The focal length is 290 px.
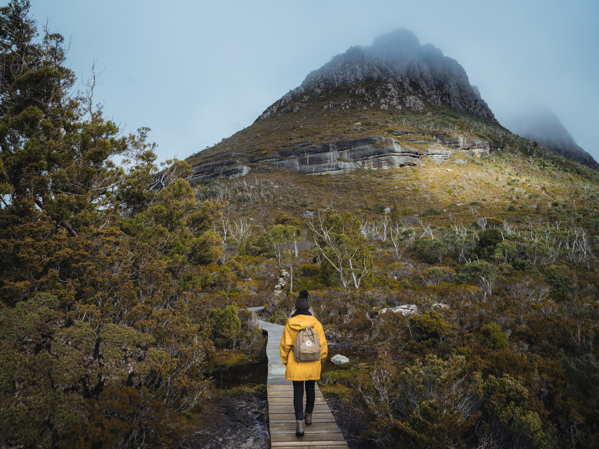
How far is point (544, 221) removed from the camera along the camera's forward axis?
116 feet

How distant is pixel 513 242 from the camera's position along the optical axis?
2197cm

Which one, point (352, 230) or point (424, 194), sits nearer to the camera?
point (352, 230)

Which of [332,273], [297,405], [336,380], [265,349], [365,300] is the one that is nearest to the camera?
[297,405]

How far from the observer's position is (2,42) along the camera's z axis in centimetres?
641

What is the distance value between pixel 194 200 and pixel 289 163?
68.8m

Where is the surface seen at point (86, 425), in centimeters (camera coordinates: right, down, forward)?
(-238, 224, 312)

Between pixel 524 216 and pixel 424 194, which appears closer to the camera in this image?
pixel 524 216

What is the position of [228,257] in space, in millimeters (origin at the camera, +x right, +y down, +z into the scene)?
(-5927, 2738, 23690)

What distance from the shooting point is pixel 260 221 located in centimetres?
4290

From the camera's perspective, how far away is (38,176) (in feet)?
16.7

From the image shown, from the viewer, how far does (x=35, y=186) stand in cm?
508

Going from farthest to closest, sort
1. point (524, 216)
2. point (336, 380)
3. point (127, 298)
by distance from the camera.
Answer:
point (524, 216) → point (336, 380) → point (127, 298)

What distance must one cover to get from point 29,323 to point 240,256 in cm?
2133

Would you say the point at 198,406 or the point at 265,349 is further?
the point at 265,349

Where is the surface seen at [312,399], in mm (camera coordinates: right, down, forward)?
(167, 2413, 3934)

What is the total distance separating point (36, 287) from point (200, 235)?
192 inches

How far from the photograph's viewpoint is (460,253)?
2342 cm

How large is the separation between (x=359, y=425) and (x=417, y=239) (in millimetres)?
26770

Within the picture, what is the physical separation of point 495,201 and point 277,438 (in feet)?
186

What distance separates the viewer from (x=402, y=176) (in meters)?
64.9

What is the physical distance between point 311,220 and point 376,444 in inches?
1270

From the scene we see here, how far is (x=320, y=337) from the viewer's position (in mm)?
3747
